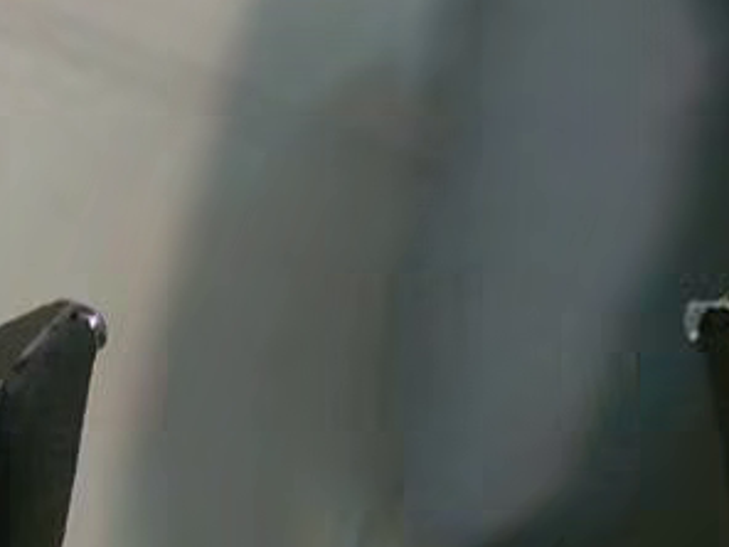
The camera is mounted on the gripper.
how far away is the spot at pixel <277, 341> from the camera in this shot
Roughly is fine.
About 81 cm
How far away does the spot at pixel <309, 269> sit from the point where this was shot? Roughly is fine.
About 82 cm
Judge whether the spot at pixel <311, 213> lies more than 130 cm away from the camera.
Nope
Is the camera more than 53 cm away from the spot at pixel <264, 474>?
Yep
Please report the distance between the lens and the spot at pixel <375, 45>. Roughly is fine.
About 86 cm
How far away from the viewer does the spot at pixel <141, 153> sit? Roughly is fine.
About 81 cm
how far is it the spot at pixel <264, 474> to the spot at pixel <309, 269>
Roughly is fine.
About 17 cm
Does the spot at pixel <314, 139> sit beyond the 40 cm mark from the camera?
Yep
